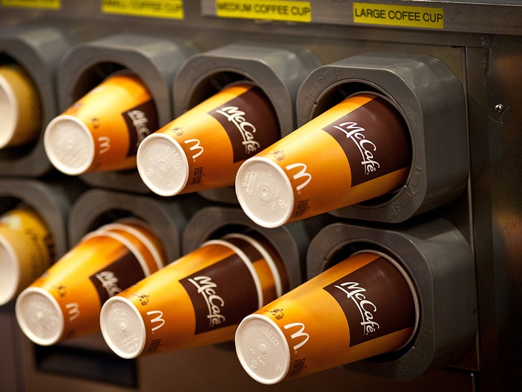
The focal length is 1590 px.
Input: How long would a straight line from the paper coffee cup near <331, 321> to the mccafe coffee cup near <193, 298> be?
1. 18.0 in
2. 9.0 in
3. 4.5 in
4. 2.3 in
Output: 3
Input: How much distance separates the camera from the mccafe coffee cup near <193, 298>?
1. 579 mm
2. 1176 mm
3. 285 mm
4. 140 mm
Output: 2
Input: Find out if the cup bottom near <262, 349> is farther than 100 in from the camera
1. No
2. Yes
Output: 1
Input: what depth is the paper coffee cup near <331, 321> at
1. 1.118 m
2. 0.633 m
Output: 1
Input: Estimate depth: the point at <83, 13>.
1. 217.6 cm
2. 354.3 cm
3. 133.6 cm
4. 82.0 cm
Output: 3
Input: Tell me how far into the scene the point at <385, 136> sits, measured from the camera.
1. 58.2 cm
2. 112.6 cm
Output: 2
